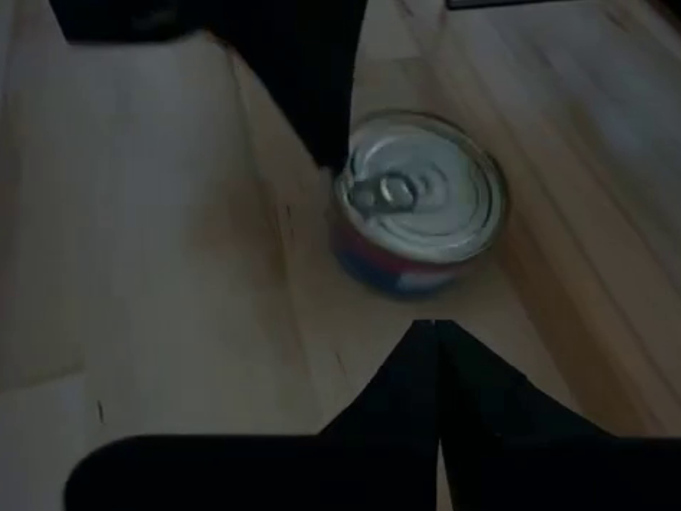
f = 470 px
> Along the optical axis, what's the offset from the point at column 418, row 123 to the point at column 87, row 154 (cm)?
5.1 cm
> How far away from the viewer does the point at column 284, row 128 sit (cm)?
29.6 cm
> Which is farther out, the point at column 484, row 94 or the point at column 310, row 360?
the point at column 484, row 94
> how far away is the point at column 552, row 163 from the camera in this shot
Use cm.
28.5 cm
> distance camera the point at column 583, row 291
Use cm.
23.5 cm
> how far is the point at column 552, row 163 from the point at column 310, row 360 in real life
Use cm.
19.5 cm
